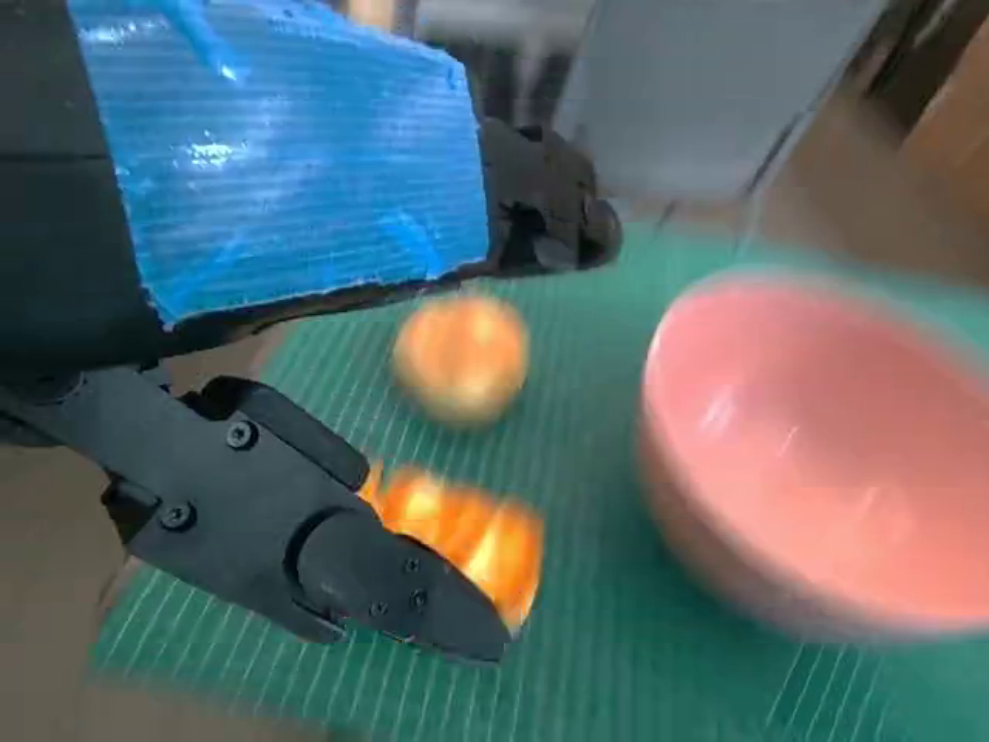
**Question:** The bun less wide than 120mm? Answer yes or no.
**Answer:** yes

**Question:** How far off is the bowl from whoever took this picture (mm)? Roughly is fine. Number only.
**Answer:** 347

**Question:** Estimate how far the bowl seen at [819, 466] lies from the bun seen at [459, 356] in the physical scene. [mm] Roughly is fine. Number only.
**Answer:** 216

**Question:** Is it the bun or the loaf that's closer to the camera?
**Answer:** loaf

